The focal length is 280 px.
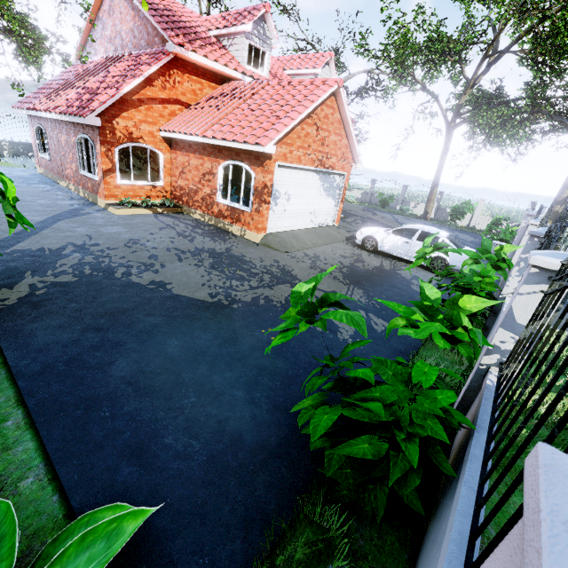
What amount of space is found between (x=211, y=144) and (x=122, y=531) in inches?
463

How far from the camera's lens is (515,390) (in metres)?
2.09

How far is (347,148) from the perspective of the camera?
13.0m

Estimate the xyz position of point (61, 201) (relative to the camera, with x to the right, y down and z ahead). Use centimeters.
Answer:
(-931, -348, 1190)

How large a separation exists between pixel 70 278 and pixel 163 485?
524 cm

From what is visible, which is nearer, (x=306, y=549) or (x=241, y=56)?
(x=306, y=549)

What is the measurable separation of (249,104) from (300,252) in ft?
20.5

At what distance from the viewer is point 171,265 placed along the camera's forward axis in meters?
7.55

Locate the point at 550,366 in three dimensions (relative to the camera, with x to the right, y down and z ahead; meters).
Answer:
(1.52, 0.47, 1.62)

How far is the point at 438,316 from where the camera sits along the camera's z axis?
3004 mm

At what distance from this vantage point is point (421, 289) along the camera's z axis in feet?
10.1

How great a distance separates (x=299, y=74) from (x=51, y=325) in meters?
20.6

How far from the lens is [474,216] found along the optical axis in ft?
80.2

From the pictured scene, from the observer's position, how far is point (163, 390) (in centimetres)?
377

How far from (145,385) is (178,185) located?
37.5ft

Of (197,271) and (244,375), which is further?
(197,271)

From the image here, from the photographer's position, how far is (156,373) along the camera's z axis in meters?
4.04

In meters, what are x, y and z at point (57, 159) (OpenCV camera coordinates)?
(-11.46, -6.30, 14.35)

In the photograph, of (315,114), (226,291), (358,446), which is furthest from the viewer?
(315,114)

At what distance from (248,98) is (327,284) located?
348 inches

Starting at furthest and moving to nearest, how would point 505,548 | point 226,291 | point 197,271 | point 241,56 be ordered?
point 241,56, point 197,271, point 226,291, point 505,548

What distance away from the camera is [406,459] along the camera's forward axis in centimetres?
224

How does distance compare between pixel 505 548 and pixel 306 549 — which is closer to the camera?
pixel 505 548
